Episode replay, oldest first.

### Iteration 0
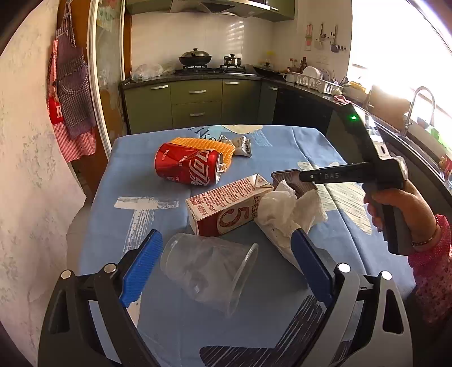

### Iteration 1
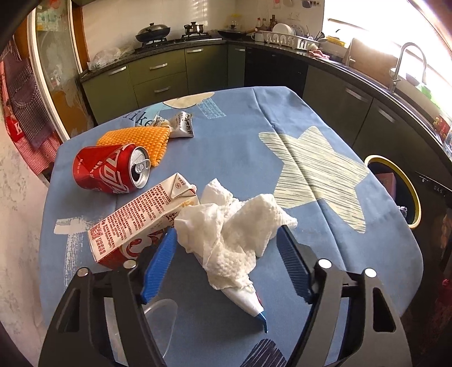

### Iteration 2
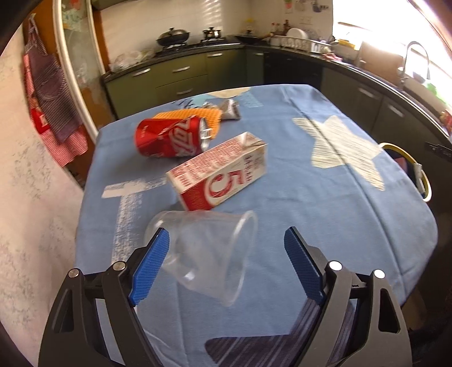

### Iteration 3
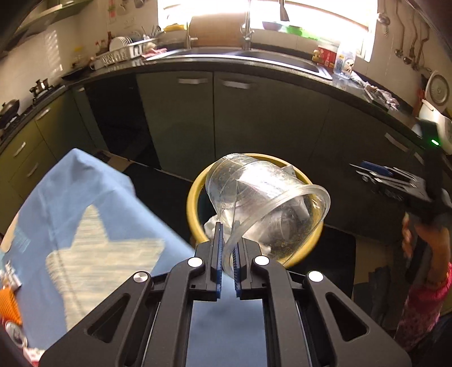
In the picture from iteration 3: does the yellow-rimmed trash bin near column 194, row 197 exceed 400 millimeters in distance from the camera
No
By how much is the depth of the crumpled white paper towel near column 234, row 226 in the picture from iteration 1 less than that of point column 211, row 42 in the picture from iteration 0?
1301 millimeters
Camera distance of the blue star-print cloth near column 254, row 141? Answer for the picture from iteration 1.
277 millimeters
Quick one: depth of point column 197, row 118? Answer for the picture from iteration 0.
1500 millimeters
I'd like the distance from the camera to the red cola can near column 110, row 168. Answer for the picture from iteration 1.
170 millimeters
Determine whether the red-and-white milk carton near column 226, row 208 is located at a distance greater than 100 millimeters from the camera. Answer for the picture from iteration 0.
Yes
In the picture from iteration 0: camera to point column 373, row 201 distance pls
170 millimeters
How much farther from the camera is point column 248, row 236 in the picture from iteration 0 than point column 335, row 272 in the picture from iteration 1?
168 millimeters
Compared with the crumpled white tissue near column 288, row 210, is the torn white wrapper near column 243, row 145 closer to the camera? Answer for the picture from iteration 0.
No
